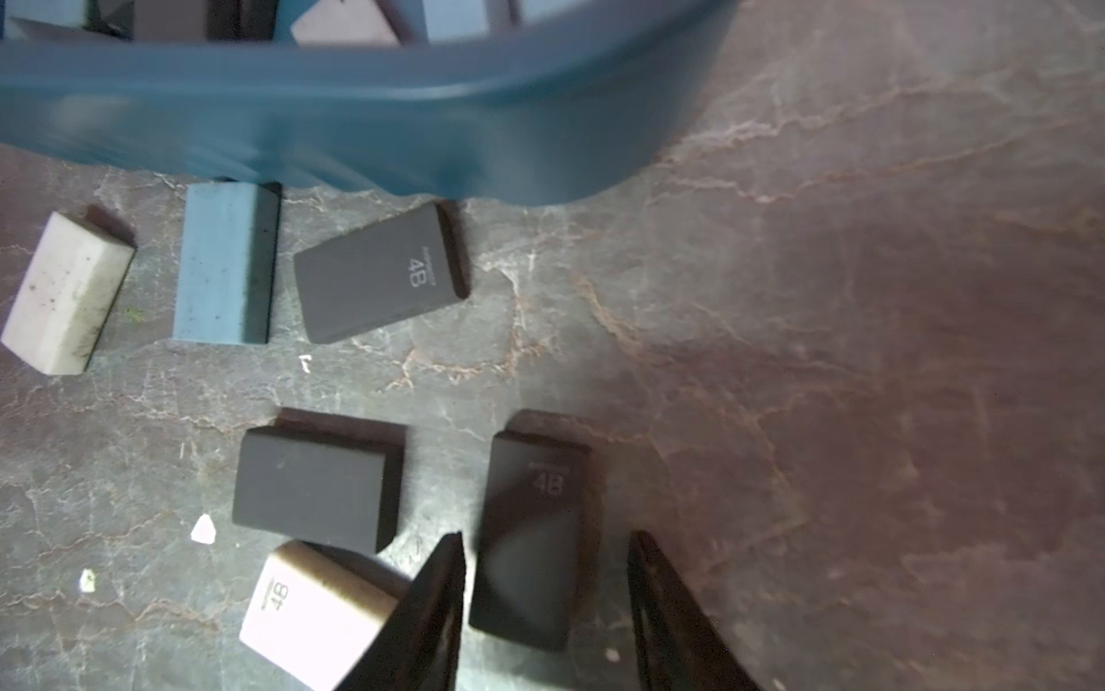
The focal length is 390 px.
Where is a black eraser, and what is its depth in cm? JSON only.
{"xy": [377, 277], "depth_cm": 10.4}
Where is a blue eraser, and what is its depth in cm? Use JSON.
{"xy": [232, 212], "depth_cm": 11.3}
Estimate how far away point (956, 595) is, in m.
0.086
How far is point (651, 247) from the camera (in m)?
0.101
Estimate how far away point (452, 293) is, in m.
0.101
